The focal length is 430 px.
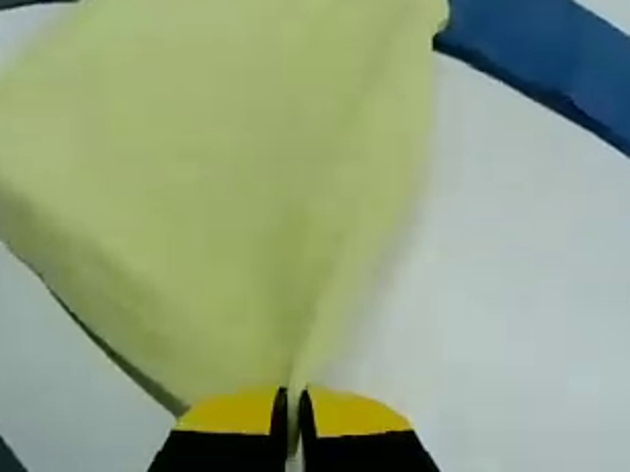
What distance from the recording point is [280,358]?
141 millimetres

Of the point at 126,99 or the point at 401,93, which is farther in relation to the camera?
the point at 126,99

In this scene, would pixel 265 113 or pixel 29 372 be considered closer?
pixel 29 372

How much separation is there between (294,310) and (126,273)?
7.1 cm

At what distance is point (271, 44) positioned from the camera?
242 mm

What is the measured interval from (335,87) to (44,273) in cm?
17.4

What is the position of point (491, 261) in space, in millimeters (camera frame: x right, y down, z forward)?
(70, 11, 163)

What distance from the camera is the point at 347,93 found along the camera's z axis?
208 mm

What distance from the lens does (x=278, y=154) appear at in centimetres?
19.0

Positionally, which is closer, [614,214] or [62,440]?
[62,440]

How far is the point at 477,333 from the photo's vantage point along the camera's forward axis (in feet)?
0.49

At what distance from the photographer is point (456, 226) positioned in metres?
0.17

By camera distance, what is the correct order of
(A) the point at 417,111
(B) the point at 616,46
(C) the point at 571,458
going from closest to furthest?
1. (C) the point at 571,458
2. (A) the point at 417,111
3. (B) the point at 616,46

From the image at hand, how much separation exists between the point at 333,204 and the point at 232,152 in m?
0.06

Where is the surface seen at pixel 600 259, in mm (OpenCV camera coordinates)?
(120, 12, 155)

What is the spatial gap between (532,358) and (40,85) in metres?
0.34

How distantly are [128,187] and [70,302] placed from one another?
0.199 ft

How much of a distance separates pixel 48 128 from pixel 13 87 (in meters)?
0.09

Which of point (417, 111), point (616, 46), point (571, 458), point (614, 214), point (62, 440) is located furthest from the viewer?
point (616, 46)

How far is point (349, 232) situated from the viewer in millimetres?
162

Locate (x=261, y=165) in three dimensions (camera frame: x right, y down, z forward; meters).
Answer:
(-0.023, -0.031, 0.188)

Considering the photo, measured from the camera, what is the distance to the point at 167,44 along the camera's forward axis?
259 millimetres

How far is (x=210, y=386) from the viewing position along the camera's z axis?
5.56 inches
